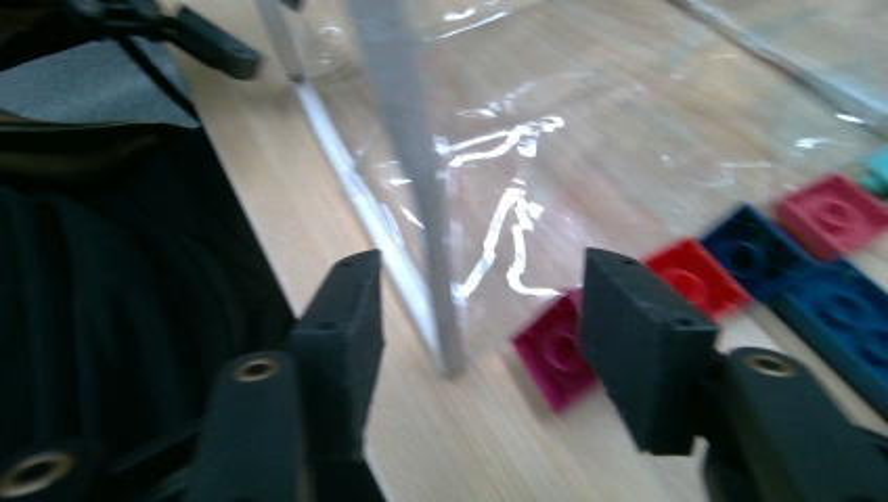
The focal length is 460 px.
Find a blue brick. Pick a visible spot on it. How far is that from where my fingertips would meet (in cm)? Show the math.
Where the fingertips would meet: at (479, 277), depth ≈ 11.2 cm
Blue brick: at (759, 256), depth ≈ 16.8 cm
Forward = object depth - fingertip depth = 16.8 - 11.2 = 5.6 cm
Right of the fingertips ≈ 10.9 cm
Down from the fingertips ≈ -0.5 cm
Straight-line distance = √(forward² + right² + down²) = √(5.6² + 10.9² + (-0.5)²) = 12.3 cm
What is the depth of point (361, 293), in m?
0.082
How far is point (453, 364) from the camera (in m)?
0.173
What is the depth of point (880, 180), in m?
0.196
